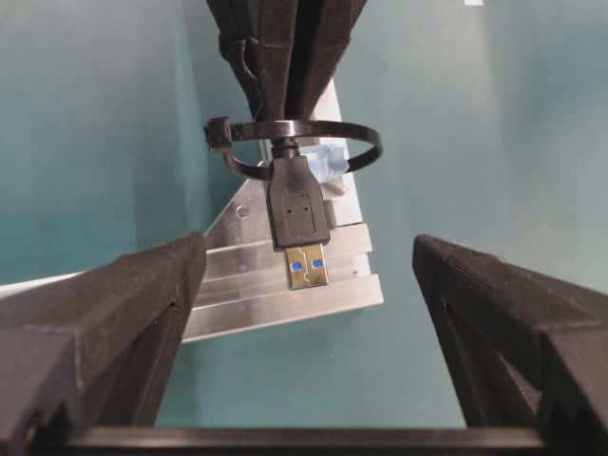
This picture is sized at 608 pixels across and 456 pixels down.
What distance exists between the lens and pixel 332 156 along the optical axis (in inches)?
8.34

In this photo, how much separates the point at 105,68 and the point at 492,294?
0.626 ft

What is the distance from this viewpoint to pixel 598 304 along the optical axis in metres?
0.10

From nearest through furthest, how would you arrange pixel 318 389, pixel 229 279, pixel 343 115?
pixel 229 279
pixel 318 389
pixel 343 115

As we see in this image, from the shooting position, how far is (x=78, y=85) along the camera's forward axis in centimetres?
24.3

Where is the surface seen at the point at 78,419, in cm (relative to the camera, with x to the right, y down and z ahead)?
(-3.4, 3.1, 9.5)

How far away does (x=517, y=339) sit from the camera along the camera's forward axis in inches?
3.98

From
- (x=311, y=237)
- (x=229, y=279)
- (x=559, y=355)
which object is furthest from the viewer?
(x=229, y=279)

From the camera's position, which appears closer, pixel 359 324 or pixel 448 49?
pixel 359 324

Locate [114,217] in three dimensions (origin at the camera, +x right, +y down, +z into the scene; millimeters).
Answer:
(-69, -3, 235)

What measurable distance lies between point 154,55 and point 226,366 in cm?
12.9

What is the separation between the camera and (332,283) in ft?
0.69

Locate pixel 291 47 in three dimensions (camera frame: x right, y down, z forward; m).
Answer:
(-0.001, -0.048, 0.163)

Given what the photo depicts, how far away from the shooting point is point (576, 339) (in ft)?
0.29

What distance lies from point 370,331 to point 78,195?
12.6cm

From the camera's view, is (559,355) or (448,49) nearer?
(559,355)

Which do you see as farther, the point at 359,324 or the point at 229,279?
the point at 359,324

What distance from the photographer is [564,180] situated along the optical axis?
0.859ft

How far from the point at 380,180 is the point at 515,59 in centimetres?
8.6

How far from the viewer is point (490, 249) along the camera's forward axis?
0.827ft

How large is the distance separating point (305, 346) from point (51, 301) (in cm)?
14.3

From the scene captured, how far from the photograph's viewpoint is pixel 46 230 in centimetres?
23.1

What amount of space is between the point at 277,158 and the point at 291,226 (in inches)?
0.85
